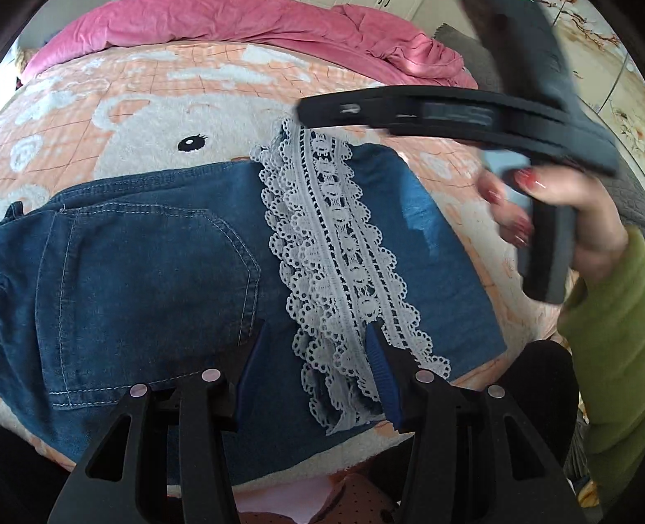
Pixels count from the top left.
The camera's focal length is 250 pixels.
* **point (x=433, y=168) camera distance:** 33.8 cm.
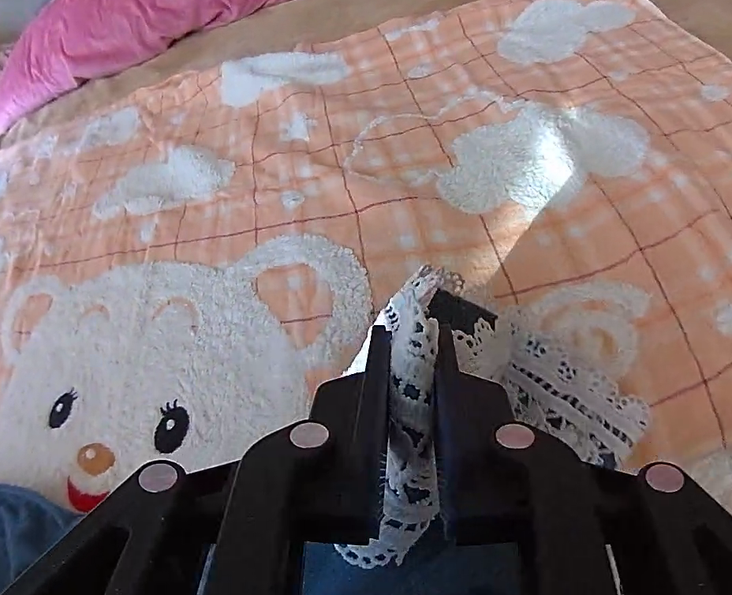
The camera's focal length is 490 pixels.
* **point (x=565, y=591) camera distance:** 4.9 cm.
